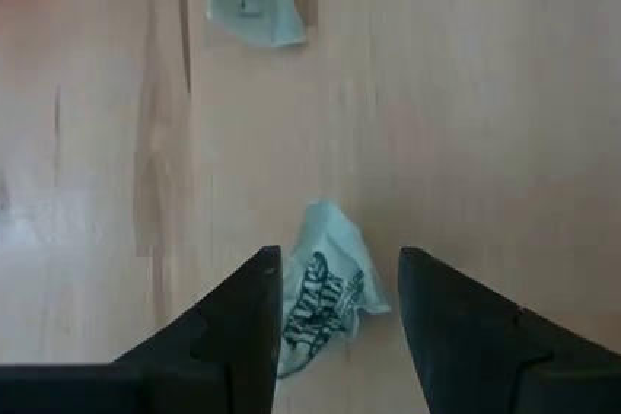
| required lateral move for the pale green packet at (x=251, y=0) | left |
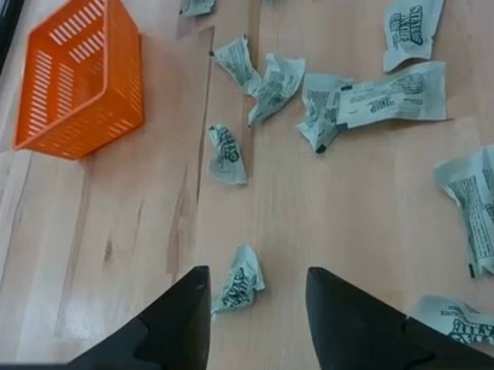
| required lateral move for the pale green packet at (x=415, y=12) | right |
